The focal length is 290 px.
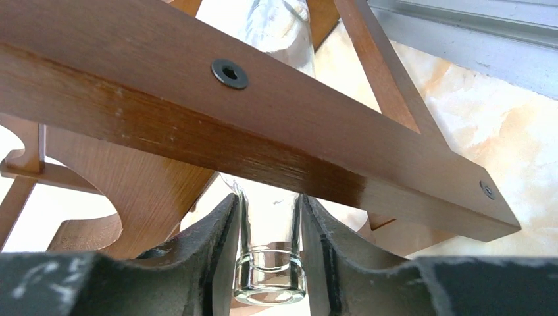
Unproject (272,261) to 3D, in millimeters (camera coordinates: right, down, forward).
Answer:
(-3, 43, 120)

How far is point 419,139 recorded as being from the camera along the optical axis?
99 millimetres

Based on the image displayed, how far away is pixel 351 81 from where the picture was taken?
0.23 m

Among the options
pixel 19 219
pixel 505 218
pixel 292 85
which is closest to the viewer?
pixel 292 85

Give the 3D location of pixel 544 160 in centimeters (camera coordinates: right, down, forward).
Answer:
(10.3, 0.0, 10.9)

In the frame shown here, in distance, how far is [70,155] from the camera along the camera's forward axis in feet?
0.21

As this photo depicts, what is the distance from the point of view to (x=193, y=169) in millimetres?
69

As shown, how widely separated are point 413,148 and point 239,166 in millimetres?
61

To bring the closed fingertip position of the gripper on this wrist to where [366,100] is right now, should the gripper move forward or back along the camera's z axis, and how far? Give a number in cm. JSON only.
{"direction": "forward", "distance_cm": 5.5}

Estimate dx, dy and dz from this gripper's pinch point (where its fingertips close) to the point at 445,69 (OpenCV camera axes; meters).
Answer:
(0.096, -0.071, 0.008)

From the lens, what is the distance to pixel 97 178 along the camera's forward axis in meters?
0.07

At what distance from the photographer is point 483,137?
0.13 metres

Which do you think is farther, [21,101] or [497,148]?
[497,148]

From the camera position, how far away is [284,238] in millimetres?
125

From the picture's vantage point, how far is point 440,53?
0.540ft

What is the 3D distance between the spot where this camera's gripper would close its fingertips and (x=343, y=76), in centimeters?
13.7

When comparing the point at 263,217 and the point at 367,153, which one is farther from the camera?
the point at 263,217

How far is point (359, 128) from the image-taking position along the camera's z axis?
0.08 metres

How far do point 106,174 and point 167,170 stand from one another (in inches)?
0.62

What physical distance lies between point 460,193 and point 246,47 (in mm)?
82

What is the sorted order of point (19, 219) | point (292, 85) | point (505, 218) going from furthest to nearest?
point (19, 219), point (505, 218), point (292, 85)

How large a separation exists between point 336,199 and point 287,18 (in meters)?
0.11

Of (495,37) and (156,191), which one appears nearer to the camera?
(156,191)

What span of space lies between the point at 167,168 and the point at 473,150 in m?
0.13

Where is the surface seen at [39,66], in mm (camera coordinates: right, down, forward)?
(-33, -13, 39)

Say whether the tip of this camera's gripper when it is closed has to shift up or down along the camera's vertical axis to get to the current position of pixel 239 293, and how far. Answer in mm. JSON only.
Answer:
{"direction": "down", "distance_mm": 35}

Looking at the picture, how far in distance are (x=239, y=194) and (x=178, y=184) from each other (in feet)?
0.20
